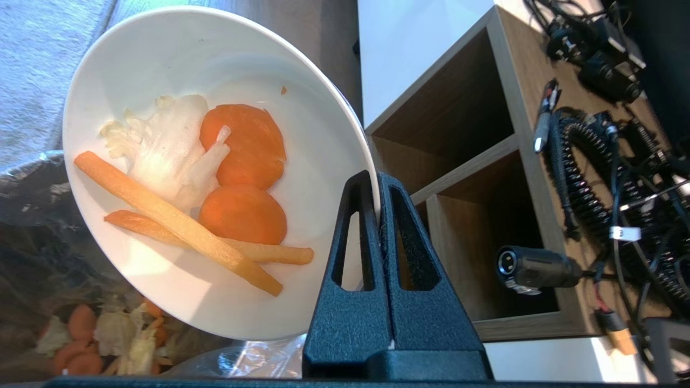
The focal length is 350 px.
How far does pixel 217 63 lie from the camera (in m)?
0.129

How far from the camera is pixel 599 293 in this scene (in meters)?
0.281

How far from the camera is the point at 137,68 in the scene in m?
0.121

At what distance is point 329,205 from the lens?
0.150 meters

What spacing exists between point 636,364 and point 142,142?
14.78 inches

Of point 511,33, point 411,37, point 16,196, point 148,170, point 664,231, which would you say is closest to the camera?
point 148,170

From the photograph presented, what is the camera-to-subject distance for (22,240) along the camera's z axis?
24.2cm

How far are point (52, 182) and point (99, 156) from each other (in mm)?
141

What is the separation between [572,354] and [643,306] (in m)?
0.075

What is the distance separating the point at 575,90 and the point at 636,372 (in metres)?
0.342

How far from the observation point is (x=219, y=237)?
0.144 meters

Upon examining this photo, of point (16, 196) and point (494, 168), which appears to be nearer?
point (16, 196)

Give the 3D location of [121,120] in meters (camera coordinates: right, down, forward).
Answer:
(-0.088, -0.029, 0.133)

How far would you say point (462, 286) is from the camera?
16.66 inches

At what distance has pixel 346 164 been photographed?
0.448ft

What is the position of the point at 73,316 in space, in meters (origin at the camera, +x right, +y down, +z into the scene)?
(-0.279, 0.122, 0.347)

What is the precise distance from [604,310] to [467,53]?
35.8 centimetres

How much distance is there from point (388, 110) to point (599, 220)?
39.2 cm

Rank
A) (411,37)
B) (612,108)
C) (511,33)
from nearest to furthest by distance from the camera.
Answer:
(511,33) → (612,108) → (411,37)

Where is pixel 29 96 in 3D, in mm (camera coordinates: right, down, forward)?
(-476, -148, 512)

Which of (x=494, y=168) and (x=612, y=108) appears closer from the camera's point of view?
(x=494, y=168)

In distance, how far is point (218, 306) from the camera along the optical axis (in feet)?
0.491

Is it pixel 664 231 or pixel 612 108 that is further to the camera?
pixel 612 108
